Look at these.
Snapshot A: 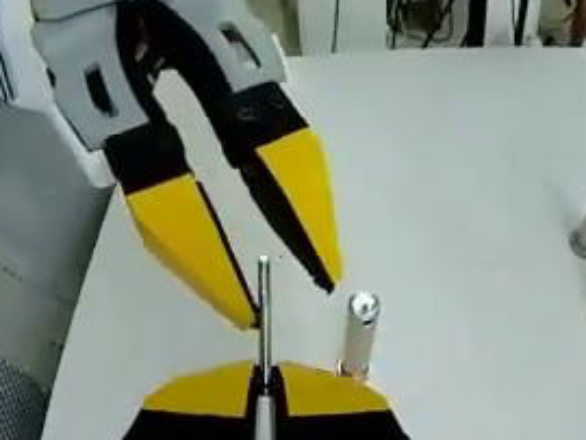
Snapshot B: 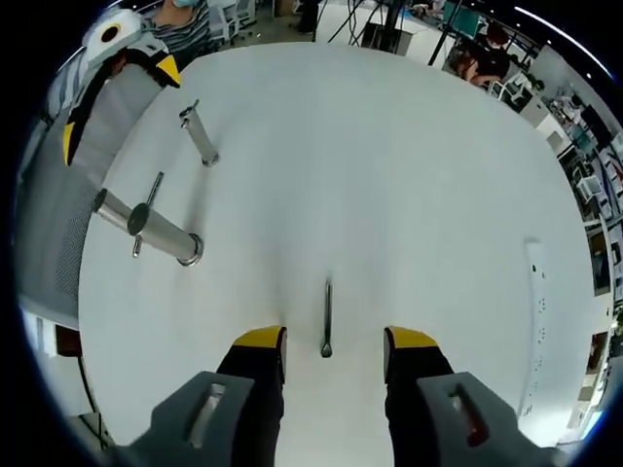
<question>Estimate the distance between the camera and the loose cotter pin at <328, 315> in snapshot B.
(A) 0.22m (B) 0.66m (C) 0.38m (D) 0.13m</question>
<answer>(D)</answer>
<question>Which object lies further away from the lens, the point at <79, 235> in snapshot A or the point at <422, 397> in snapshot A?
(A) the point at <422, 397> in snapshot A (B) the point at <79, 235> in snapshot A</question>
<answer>(B)</answer>
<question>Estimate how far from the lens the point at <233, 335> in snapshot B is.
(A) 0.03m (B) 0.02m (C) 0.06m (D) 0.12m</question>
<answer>(D)</answer>
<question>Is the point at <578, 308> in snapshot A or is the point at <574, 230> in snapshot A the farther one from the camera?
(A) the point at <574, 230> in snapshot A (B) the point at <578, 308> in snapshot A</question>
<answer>(A)</answer>
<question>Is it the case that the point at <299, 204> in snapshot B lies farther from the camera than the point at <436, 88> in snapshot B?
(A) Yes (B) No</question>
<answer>(B)</answer>
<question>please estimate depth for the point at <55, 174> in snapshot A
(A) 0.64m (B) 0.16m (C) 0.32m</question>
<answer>(C)</answer>
